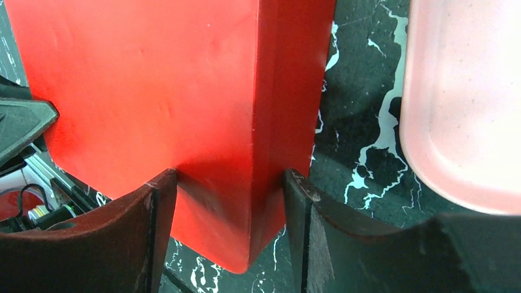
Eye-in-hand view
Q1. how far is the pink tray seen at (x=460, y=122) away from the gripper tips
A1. around 10.7 cm

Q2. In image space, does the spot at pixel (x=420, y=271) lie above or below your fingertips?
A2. below

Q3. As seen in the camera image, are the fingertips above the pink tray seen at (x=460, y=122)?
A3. no

